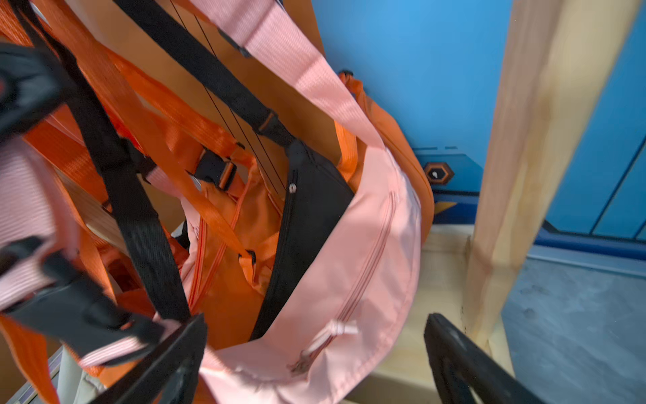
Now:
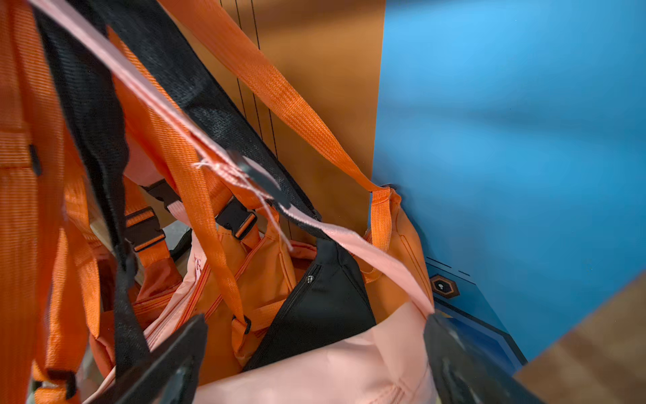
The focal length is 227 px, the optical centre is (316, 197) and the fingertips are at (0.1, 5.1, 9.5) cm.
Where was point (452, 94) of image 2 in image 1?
out of view
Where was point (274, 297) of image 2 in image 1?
[274, 232]
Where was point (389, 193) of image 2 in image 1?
[345, 79]
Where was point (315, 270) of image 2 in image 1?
[294, 176]
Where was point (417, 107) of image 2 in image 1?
out of view
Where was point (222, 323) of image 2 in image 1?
[233, 267]
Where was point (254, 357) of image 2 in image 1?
[270, 284]
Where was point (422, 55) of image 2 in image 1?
out of view
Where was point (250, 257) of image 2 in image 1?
[240, 203]
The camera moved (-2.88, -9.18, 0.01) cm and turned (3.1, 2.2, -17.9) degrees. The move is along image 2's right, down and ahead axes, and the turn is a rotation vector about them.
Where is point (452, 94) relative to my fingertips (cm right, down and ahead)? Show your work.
Same point in image 1: out of view, so can't triangulate
Estimated depth ≈ 23.8 cm
Right of the camera ≈ 14.4 cm
Down from the camera ≈ -10.1 cm
From the fingertips = (right, down, depth) - fingertips = (14.4, -10.1, 23.8) - (0.1, 5.1, 9.5) = (14.3, -15.2, 14.3) cm
Would the fingertips close on that exact spot? no
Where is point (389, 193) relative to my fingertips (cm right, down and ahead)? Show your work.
Same point in image 1: (345, 79)
Lens distortion: small, but non-square pixels can throw off triangulation
Estimated depth ≈ 28.3 cm
Right of the camera = (x - centre x) * depth / focal length = (389 - 316) * 28.3 / 227 = 9.1 cm
Down from the camera = (y - centre y) * depth / focal length = (193 - 197) * 28.3 / 227 = -0.5 cm
From the fingertips = (right, down, depth) - fingertips = (9.1, -0.5, 28.3) - (0.1, 5.1, 9.5) = (9.0, -5.6, 18.8) cm
Would the fingertips close on that exact spot? no
